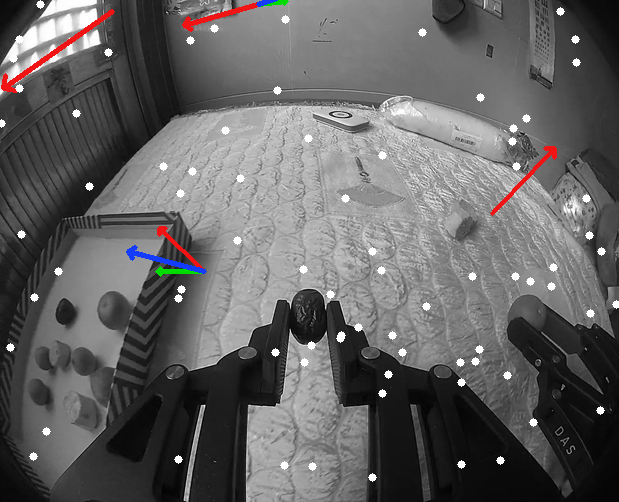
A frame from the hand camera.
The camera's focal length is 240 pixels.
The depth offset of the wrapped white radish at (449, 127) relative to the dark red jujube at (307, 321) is 201 mm.
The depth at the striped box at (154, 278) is 148 mm.
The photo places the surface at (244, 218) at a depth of 225 mm.
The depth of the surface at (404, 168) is 291 mm.
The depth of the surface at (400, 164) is 296 mm.
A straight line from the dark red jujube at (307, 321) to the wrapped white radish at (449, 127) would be 400 mm long.
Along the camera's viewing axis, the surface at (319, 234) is 212 mm out.
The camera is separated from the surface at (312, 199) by 243 mm.
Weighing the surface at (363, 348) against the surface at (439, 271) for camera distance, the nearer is the surface at (363, 348).
